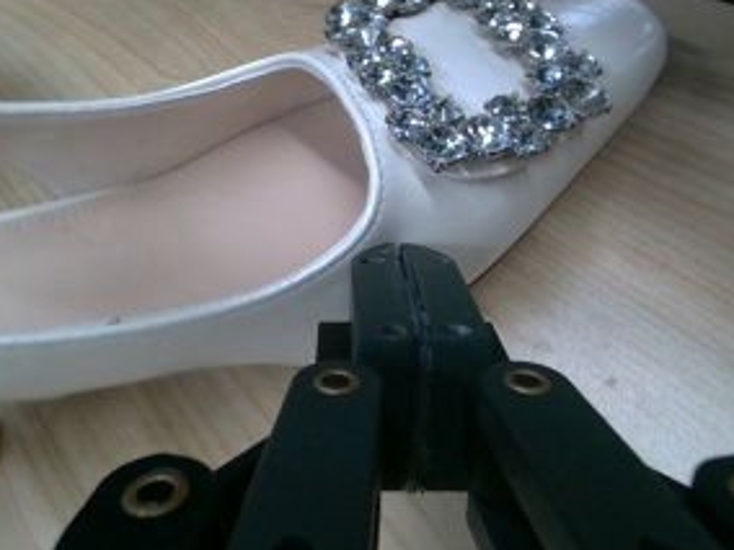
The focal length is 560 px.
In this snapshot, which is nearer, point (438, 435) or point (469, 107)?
point (438, 435)

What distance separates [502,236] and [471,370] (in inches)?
2.15

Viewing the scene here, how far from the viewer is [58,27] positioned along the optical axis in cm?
24.1

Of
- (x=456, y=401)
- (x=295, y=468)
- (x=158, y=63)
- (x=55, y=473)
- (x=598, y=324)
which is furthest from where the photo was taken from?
(x=158, y=63)

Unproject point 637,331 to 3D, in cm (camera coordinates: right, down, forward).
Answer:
(5.6, 1.2, 11.8)

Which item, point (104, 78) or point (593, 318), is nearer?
point (593, 318)

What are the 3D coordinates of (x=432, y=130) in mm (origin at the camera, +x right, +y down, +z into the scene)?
(12, -27, 104)

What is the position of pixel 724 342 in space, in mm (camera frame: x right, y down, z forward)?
(71, 13, 113)

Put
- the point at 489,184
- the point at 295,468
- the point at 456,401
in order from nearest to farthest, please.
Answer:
the point at 295,468 < the point at 456,401 < the point at 489,184

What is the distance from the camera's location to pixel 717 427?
107 mm

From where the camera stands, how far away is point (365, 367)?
2.90 inches

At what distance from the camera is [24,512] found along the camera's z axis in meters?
0.146

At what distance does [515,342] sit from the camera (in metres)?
0.125

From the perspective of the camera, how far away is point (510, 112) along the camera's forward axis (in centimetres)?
11.7

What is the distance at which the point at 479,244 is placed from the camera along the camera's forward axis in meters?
0.114

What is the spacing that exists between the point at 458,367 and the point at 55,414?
0.426 feet

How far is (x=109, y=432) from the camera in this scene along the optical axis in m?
0.148

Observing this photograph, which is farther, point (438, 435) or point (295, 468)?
point (438, 435)

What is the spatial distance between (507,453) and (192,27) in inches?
8.00

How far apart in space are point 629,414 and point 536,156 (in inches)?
2.16

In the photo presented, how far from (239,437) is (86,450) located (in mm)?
47

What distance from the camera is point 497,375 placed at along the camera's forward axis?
0.074 metres

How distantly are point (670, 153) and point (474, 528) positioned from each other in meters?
0.101
